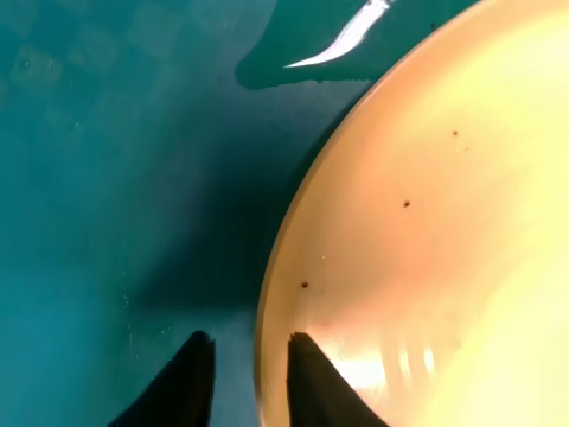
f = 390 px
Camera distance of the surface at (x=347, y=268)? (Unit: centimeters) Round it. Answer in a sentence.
From the lens, the surface at (x=347, y=268) is about 11 centimeters away.
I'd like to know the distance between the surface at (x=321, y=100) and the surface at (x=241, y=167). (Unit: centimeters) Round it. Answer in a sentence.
Measured point to point, the surface at (x=321, y=100) and the surface at (x=241, y=167) are 3 centimeters apart.
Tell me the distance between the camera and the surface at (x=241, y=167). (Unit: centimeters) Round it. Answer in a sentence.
Relative to the camera, the surface at (x=241, y=167) sits at a depth of 11 centimeters.
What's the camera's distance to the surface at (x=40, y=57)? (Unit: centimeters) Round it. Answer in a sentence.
Seen from the camera, the surface at (x=40, y=57) lies at a depth of 10 centimeters.
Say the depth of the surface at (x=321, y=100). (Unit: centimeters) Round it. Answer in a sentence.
The picture puts the surface at (x=321, y=100) at a depth of 11 centimeters.
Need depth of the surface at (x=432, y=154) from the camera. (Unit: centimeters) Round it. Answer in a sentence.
The surface at (x=432, y=154) has a depth from the camera of 11 centimeters.
